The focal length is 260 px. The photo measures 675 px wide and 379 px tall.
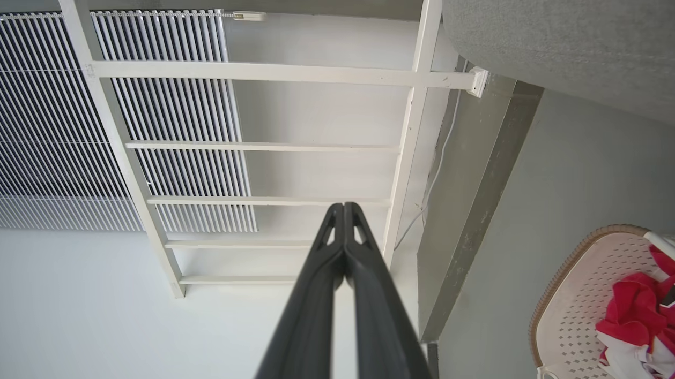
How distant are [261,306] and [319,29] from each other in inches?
42.62

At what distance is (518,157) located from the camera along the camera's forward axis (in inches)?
25.88

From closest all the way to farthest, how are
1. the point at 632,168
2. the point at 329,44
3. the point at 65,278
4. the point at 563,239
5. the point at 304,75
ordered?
1. the point at 632,168
2. the point at 563,239
3. the point at 304,75
4. the point at 329,44
5. the point at 65,278

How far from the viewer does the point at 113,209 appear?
1113mm

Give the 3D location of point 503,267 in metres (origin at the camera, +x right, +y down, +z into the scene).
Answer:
(0.454, 0.215, 0.710)

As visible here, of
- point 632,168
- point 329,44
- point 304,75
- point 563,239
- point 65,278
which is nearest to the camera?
point 632,168

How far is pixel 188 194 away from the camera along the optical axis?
949 millimetres

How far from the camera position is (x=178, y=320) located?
1.08 metres

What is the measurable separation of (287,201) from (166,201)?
433 millimetres

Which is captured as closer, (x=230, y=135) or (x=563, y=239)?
(x=563, y=239)

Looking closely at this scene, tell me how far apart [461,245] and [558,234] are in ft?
0.97

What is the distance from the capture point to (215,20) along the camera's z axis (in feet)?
2.28

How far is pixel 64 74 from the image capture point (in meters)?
0.80

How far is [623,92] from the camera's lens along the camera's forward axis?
6.45 inches

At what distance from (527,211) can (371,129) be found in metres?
0.59

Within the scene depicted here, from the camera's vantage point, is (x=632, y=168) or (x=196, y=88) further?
(x=196, y=88)

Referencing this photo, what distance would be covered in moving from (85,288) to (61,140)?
65.1cm

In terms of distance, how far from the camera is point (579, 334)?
41.1cm

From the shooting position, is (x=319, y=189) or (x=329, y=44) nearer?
(x=329, y=44)

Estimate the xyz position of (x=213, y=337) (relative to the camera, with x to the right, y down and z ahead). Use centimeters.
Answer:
(-51.2, 61.2, 106.4)

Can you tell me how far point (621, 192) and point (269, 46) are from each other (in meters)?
0.96

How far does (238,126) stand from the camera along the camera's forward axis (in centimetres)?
82.8

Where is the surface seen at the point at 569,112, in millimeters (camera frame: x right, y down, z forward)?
(467, -155, 514)
